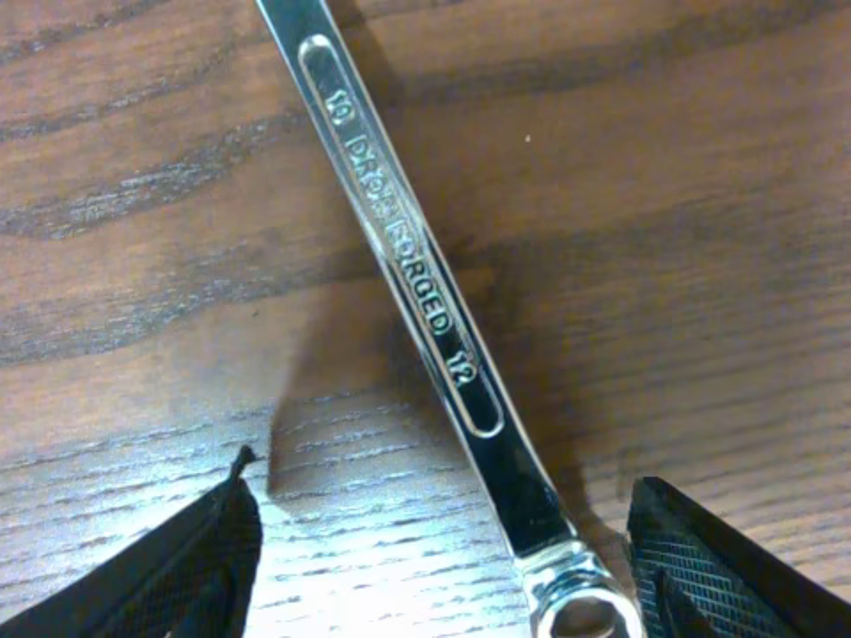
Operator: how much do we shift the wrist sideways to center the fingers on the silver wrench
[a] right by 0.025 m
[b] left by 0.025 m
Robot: a
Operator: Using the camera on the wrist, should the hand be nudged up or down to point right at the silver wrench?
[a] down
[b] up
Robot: a
